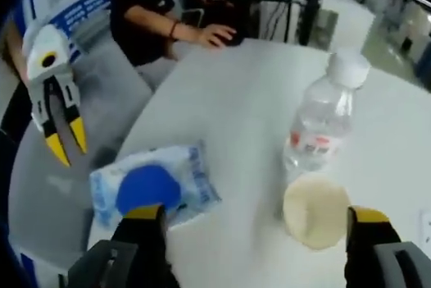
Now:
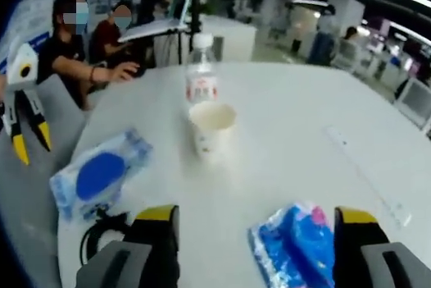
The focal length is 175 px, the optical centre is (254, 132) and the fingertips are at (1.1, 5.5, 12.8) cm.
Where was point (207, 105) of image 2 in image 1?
[317, 183]
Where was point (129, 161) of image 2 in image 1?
[187, 195]
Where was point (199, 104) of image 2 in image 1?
[307, 176]
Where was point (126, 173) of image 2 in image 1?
[179, 212]
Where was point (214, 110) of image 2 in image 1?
[322, 192]
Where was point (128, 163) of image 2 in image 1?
[184, 198]
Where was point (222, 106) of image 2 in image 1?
[336, 190]
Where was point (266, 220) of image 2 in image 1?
out of view
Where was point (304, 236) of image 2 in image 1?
out of view
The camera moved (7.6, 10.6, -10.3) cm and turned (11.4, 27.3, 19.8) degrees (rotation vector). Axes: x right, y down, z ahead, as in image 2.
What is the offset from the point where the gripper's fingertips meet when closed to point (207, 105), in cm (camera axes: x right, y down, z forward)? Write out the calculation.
Same point in image 1: (317, 183)
Lens distortion: small
With the camera's turn undone = (317, 183) rotated by (-11.4, -27.3, -19.8) degrees = (253, 207)
Shift in y = 207 − 105 = 102 px
Pixels from centre = 207 − 132 = 75 px
Depth = (focal length × move down − pixels from centre × move ahead) ÷ shift = (175 × 10.6 − 75 × (-10.3)) ÷ 102 = (1855 − (-772.5)) ÷ 102 = 2627.5 ÷ 102 = 25.8 cm
Right of the camera ≈ -7.1 cm
Down from the camera ≈ -4.1 cm
Offset = (right, down, depth) − fingertips = (-7.1, -4.1, 25.8) − (1.1, 5.5, 12.8) = (-8.2, -9.6, 13.0) cm
Between the fingers? no
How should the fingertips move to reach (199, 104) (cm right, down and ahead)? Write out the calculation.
Same point in image 1: (307, 176)
Lens distortion: small
With the camera's turn undone = (307, 176) rotated by (-11.4, -27.3, -19.8) degrees = (242, 205)
Shift in y = 205 − 104 = 101 px
Pixels from centre = 205 − 132 = 73 px
Depth = (focal length × move down − pixels from centre × move ahead) ÷ shift = (175 × 10.6 − 73 × (-10.3)) ÷ 101 = (1855 − (-751.9)) ÷ 101 = 2606.9 ÷ 101 = 25.8 cm
Right of the camera ≈ -8.5 cm
Down from the camera ≈ -4.3 cm
Offset = (right, down, depth) − fingertips = (-8.5, -4.3, 25.8) − (1.1, 5.5, 12.8) = (-9.6, -9.8, 13.0) cm
Between the fingers? no
